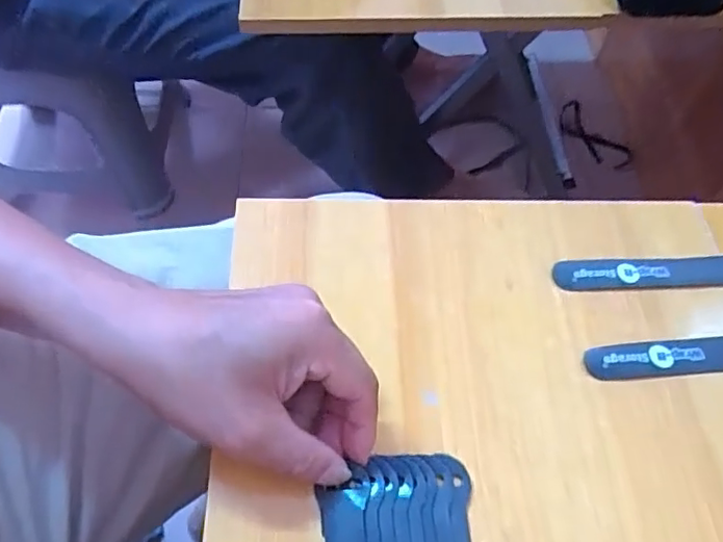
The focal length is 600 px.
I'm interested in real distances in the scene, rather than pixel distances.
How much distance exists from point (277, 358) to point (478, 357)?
0.131 m

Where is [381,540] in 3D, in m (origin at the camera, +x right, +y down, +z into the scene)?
(0.008, 0.124, 0.286)

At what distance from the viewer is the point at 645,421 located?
1.091 feet

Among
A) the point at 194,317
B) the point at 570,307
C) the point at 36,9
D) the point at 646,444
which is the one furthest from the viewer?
the point at 36,9

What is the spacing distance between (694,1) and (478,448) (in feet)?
1.363

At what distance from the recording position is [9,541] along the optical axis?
33.4 cm

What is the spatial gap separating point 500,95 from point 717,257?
86.2 centimetres

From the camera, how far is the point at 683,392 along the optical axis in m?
0.340

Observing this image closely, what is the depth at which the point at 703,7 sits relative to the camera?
0.503 metres

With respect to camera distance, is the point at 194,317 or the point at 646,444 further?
the point at 646,444

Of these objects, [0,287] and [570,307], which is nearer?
[0,287]

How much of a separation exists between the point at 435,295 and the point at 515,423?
81mm

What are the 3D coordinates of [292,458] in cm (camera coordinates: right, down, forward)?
(-3.2, 8.4, 27.3)

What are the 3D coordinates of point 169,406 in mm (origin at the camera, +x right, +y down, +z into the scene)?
(-83, 58, 255)

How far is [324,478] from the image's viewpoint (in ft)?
0.951

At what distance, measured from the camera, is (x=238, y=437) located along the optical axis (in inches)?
10.12

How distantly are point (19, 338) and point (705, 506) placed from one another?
391 millimetres

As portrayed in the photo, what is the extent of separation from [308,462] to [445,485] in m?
0.072

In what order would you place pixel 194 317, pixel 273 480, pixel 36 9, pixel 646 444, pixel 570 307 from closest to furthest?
pixel 194 317, pixel 273 480, pixel 646 444, pixel 570 307, pixel 36 9

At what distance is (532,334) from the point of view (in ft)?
1.148

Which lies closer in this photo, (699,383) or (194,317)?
(194,317)

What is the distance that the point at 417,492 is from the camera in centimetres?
29.6

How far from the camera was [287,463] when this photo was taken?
0.271 meters
